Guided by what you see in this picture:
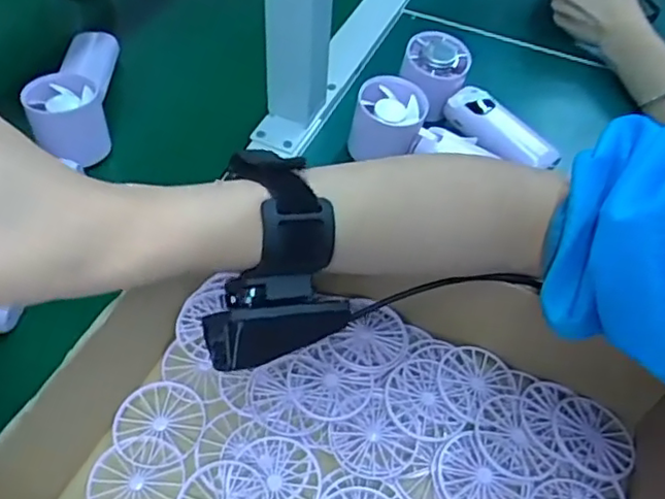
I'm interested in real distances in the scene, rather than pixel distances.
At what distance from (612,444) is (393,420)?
0.13 metres

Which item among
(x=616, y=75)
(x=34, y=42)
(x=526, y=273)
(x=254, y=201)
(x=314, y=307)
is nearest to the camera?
(x=254, y=201)

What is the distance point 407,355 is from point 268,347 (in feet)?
0.41

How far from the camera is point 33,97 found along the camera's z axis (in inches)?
18.99

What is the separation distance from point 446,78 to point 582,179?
0.795ft

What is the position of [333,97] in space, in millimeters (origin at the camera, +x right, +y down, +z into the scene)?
(1, -134, 570)

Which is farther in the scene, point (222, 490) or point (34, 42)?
point (34, 42)

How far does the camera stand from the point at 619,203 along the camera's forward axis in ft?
0.91

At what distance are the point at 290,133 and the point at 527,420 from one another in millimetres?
293

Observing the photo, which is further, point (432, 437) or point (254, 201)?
point (432, 437)

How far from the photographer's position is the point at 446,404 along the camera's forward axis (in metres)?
0.38

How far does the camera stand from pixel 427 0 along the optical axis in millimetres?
672

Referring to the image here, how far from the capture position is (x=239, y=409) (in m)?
0.38

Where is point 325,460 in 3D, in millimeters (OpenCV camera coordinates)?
(-4, 119, 366)

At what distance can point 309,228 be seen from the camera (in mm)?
289

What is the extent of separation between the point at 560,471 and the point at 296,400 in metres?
0.15

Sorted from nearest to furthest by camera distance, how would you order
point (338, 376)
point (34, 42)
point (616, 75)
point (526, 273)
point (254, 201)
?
point (254, 201) → point (526, 273) → point (338, 376) → point (616, 75) → point (34, 42)

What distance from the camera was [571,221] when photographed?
30.5 cm

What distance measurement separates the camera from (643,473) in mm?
354

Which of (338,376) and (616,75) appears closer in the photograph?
(338,376)

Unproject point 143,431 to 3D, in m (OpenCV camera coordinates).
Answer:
(-0.108, 0.104, 0.372)

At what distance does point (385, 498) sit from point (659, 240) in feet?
0.64

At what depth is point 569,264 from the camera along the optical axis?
0.31m
